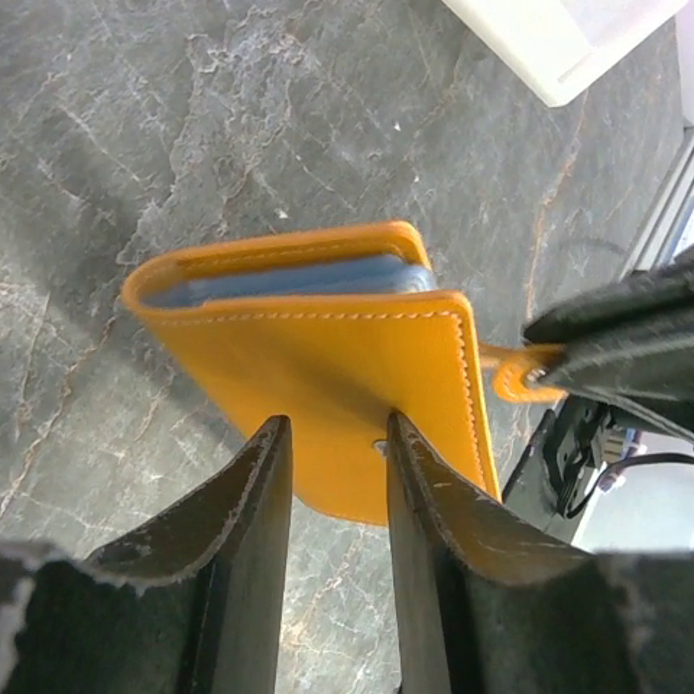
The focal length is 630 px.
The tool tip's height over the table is 5.9 centimeters.
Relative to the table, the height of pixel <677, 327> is 12.1 centimeters.
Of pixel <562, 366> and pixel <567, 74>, pixel <567, 74> is lower.
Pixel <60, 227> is 0.0 centimeters above the table.
